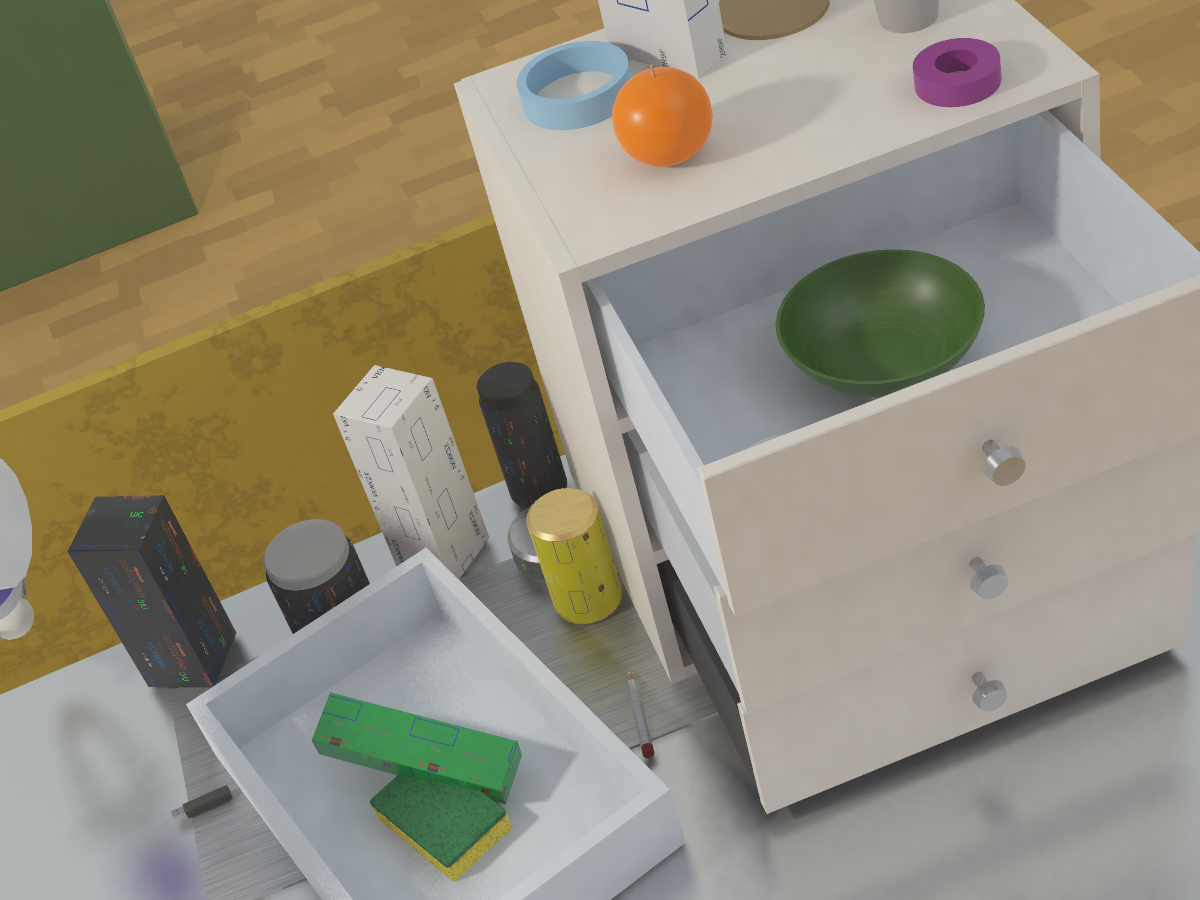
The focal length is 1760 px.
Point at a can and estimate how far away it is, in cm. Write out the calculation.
Position in the image: (574, 555)
Opposite edges: (554, 490), (597, 620)
Apparent size = sqrt((597 - 554)^2 + (620 - 490)^2) = 137 px
Actual size ≈ 13.2 cm
Distance = focal length * actual size / apparent size = 1760 * 13.2 / 137 = 169.6 cm
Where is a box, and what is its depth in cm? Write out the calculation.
Position in the image: (153, 590)
Opposite edges: (107, 616), (201, 567)
Apparent size = sqrt((201 - 107)^2 + (616 - 567)^2) = 106 px
Actual size ≈ 9.5 cm
Distance = focal length * actual size / apparent size = 1760 * 9.5 / 106 = 157.7 cm
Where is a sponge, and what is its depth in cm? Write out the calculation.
Position in the image: (441, 821)
Opposite edges: (412, 847), (463, 787)
Apparent size = sqrt((463 - 412)^2 + (847 - 787)^2) = 79 px
Actual size ≈ 6.6 cm
Distance = focal length * actual size / apparent size = 1760 * 6.6 / 79 = 147.0 cm
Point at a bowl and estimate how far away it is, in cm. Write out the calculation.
Position in the image: (880, 321)
Opposite edges: (787, 355), (976, 283)
Apparent size = sqrt((976 - 787)^2 + (355 - 283)^2) = 202 px
Actual size ≈ 15.1 cm
Distance = focal length * actual size / apparent size = 1760 * 15.1 / 202 = 131.6 cm
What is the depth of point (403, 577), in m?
1.637
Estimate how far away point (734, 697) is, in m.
1.391
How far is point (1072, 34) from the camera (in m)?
3.533
